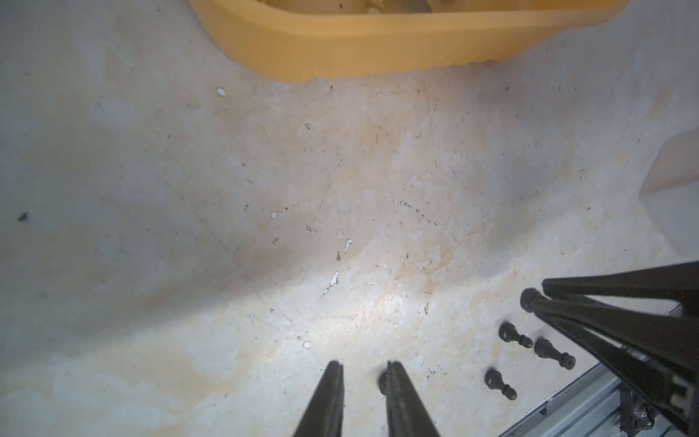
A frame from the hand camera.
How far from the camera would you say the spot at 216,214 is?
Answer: 5.1 inches.
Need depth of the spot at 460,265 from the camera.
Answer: 7.5 inches.
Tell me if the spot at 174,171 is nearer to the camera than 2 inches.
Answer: No.
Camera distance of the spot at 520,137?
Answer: 7.8 inches.
